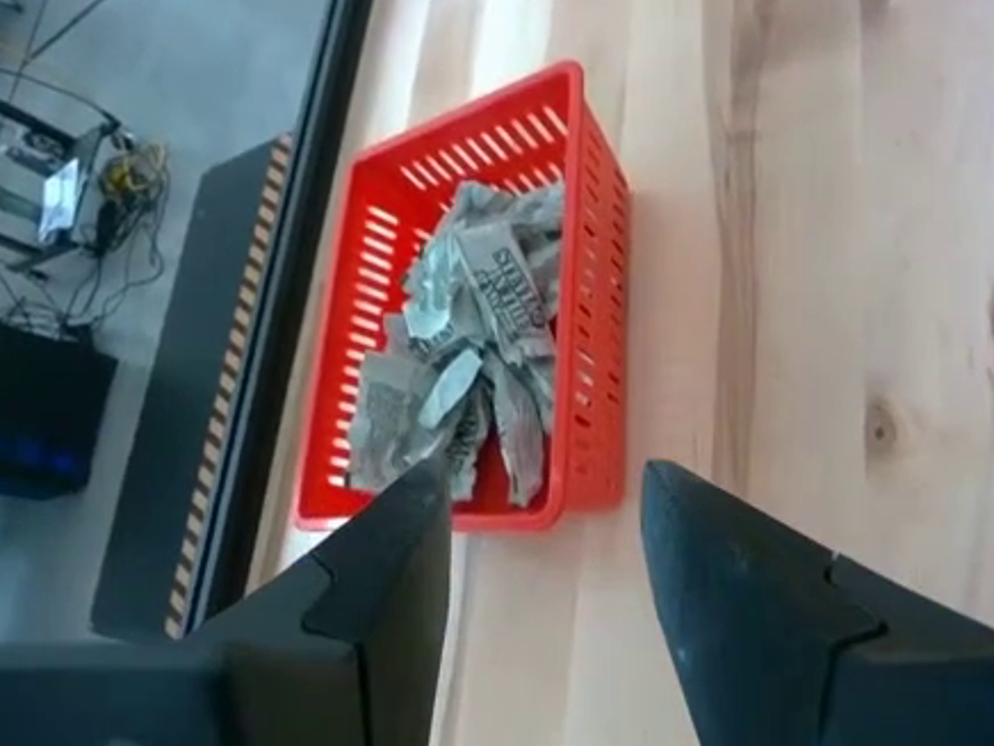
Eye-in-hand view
In end-effector coordinates, the vertical delta from the gripper's pointing axis to the red basket at <523, 140> is 1.6 inches up.
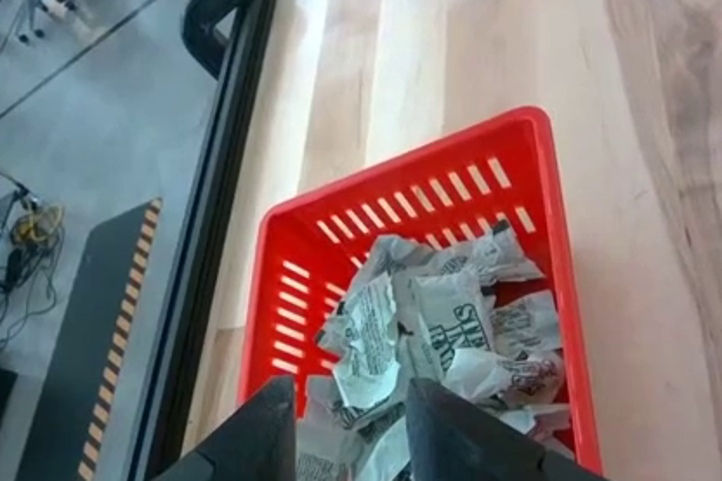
In end-effector coordinates, the vertical delta from the gripper's pointing axis to the basket at <476, 179> is 1.1 inches up.
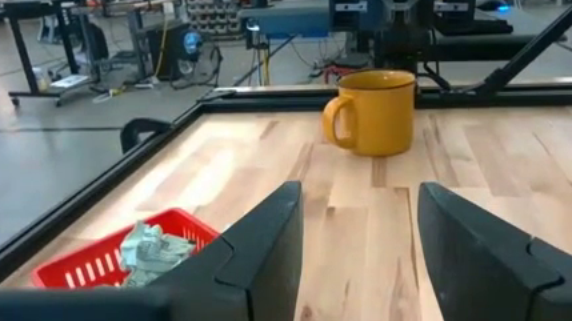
In end-effector coordinates, the vertical delta from the gripper's pointing axis to the red basket at <86, 268> is 6.7 inches down.
